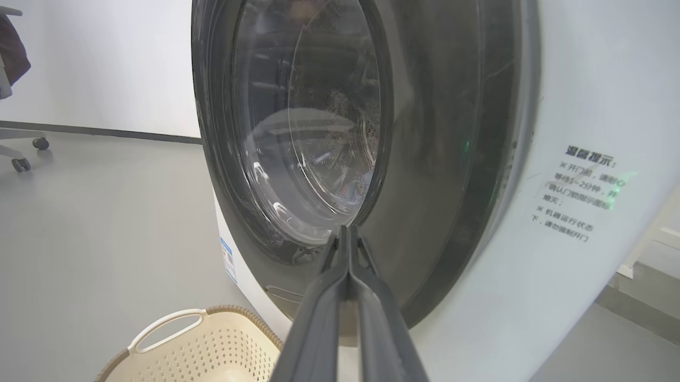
the spot at (212, 319) depth (from camera): 41.1 cm
the spot at (57, 76) vs the spot at (609, 30) nearer camera: the spot at (609, 30)
farther item, the spot at (68, 269) vs the spot at (552, 168): the spot at (68, 269)
larger camera distance the spot at (153, 126) or the spot at (201, 360): the spot at (153, 126)
